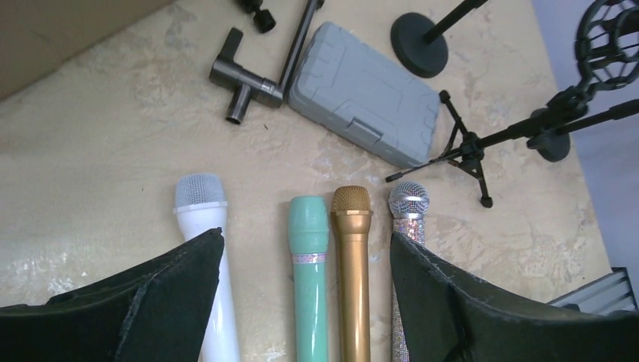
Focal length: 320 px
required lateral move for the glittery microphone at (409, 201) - Right.
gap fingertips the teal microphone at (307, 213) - 190 mm.
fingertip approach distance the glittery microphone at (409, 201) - 170 mm.
